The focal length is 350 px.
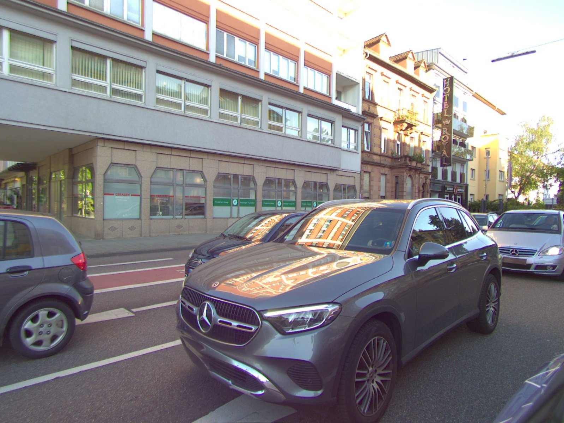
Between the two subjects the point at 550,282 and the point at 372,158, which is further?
the point at 372,158

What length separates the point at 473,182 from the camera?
4578 centimetres

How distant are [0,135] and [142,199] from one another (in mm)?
6051

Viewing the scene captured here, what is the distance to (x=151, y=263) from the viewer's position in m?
9.57

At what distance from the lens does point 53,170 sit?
1827cm

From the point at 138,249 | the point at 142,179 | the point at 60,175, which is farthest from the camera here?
the point at 60,175

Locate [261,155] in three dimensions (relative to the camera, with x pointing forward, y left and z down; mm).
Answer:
(19481, 1148, -2993)

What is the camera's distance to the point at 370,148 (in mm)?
28770

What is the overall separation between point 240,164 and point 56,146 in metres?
9.04

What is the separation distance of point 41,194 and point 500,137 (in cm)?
5012

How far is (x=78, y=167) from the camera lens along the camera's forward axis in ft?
54.1

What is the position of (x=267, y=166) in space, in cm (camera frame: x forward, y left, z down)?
(2037, 88, -251)

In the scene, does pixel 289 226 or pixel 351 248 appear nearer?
pixel 289 226

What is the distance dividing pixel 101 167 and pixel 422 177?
29.9m

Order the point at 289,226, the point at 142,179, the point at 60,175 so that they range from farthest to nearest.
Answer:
1. the point at 60,175
2. the point at 142,179
3. the point at 289,226

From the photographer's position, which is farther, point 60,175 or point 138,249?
point 60,175

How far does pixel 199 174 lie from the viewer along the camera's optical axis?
56.2 ft

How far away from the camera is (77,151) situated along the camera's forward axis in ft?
51.2

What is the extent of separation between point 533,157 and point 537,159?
1.45 m

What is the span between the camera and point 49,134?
1302cm

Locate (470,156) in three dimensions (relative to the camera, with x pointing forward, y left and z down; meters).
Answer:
(42.23, -21.73, -6.12)

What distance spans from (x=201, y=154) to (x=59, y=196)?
7938mm

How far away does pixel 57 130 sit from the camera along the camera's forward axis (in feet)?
40.7
